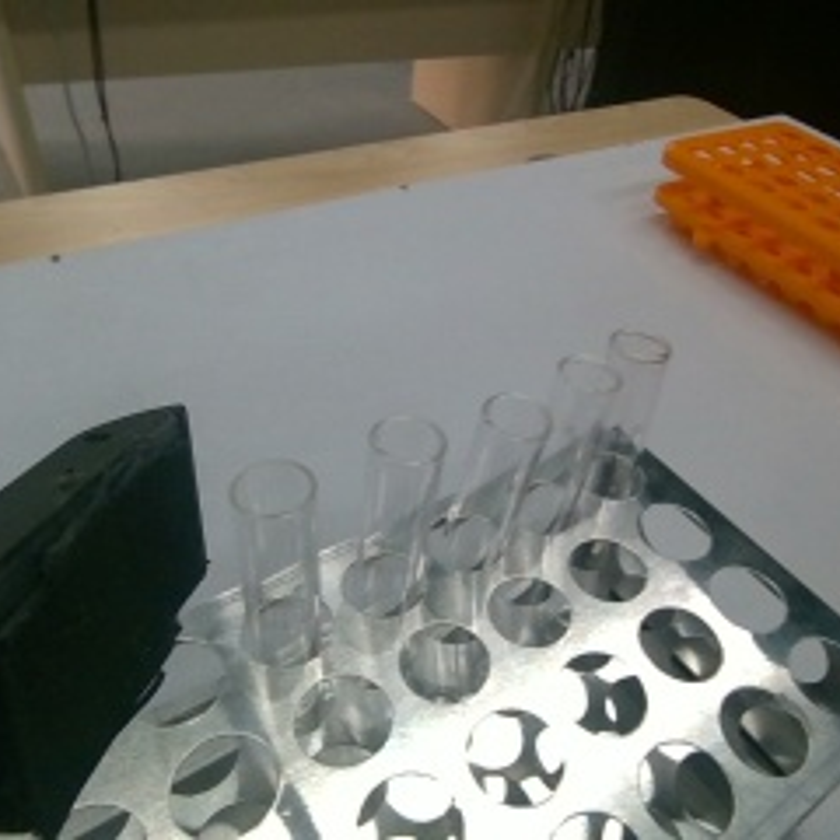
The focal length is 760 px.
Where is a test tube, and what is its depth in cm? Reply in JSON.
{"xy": [467, 533], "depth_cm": 17.9}
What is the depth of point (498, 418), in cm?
16.0
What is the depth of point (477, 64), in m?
2.006
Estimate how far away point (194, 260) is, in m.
0.382
